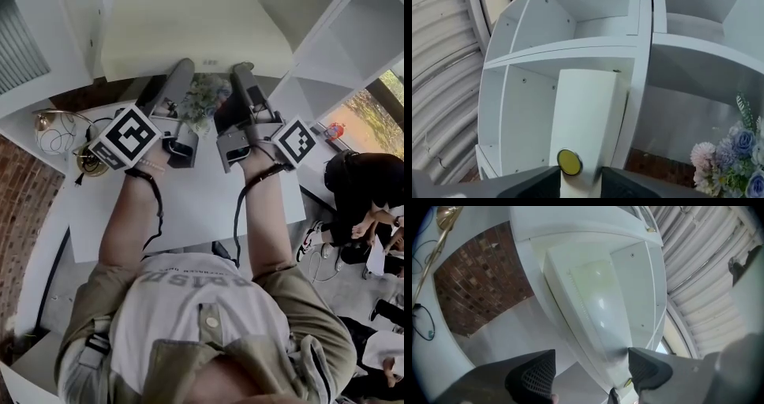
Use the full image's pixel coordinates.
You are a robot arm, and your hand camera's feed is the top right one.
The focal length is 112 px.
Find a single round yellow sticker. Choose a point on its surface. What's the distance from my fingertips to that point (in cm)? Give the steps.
Where the fingertips would meet: at (574, 165), depth ≈ 10.7 cm
Single round yellow sticker: at (569, 161), depth ≈ 9.8 cm
Forward = object depth - fingertip depth = 9.8 - 10.7 = -0.9 cm
Right of the fingertips ≈ -0.5 cm
Down from the fingertips ≈ -0.7 cm
Straight-line distance = √(forward² + right² + down²) = √((-0.9)² + (-0.5)² + (-0.7)²) = 1.2 cm
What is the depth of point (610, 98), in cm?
8.3
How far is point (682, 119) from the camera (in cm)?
49.8
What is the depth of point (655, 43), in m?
0.10
